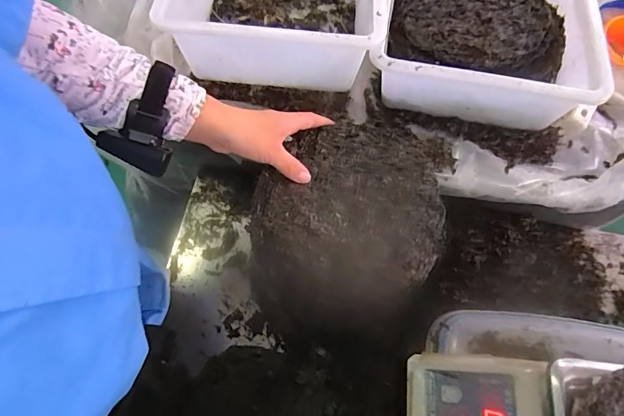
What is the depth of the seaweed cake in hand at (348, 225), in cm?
47.2
